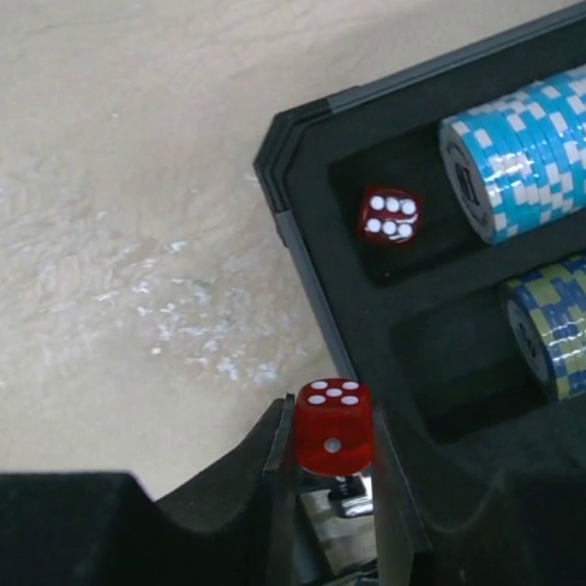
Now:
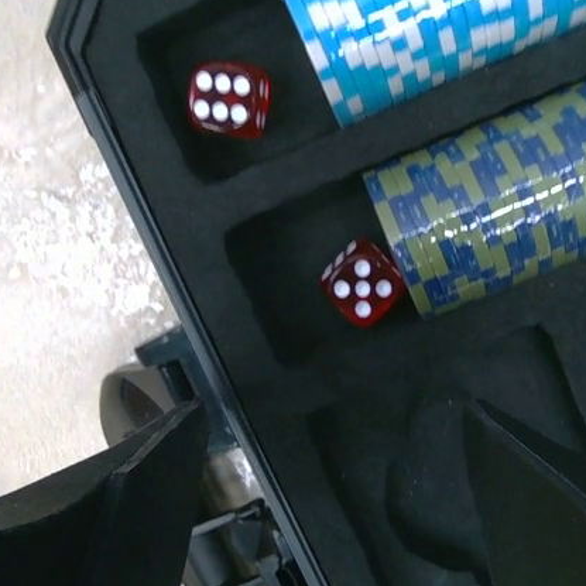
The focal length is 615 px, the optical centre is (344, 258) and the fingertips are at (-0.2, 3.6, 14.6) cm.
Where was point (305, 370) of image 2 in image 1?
[454, 445]
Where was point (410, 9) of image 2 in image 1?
[567, 163]
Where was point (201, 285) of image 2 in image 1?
[368, 372]
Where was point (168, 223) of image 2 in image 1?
[345, 319]
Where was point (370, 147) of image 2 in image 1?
[515, 262]
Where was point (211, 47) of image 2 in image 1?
[376, 174]
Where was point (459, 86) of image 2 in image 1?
out of view
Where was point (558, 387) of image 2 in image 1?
out of view
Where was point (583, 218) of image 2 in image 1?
out of view
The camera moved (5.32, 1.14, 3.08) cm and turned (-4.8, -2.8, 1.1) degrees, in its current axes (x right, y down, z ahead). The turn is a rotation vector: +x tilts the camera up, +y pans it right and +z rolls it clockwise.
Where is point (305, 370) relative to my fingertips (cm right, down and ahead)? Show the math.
Same point in image 1: (454, 445)
Lens distortion: small
Corrected for the turn = (454, 445) rotated by (4.8, 2.8, -1.1) degrees = (486, 389)
Parallax in x = 486 - 305 = 181 px
Pixels from centre = 486 - 344 = 142 px
Depth = (focal length × move right - pixels from centre × move ahead) / parallax = (615 × 5.32 - 142 × 3.08) / 181 = (3271.8 - 437.36) / 181 = 2834.44 / 181 = 15.7 cm
Right of the camera = (x - centre x) × depth / focal length = (305 - 344) × 15.7 / 615 = -1.0 cm
Down from the camera = (y - centre y) × depth / focal length = (370 - 258) × 15.7 / 615 = 2.9 cm
From the fingertips = (right, down, depth) - fingertips = (-1.0, 2.9, 15.7) - (-0.2, 3.6, 14.6) = (-0.8, -0.7, 1.1) cm
Between the fingers? maybe
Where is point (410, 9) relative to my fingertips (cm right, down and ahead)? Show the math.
Same point in image 1: (567, 163)
Lens distortion: small
Corrected for the turn = (567, 163) rotated by (4.8, 2.8, -1.1) degrees = (603, 102)
Parallax in x = 603 - 410 = 193 px
Pixels from centre = 603 - 344 = 259 px
Depth = (focal length × move right - pixels from centre × move ahead) / parallax = (615 × 5.32 - 259 × 3.08) / 193 = (3271.8 - 797.72) / 193 = 2474.08 / 193 = 12.8 cm
Right of the camera = (x - centre x) × depth / focal length = (410 - 344) × 12.8 / 615 = 1.4 cm
Down from the camera = (y - centre y) × depth / focal length = (9 - 258) × 12.8 / 615 = -5.2 cm
From the fingertips = (right, down, depth) - fingertips = (1.4, -5.2, 12.8) - (-0.2, 3.6, 14.6) = (1.6, -8.8, -1.8) cm
Between the fingers? no
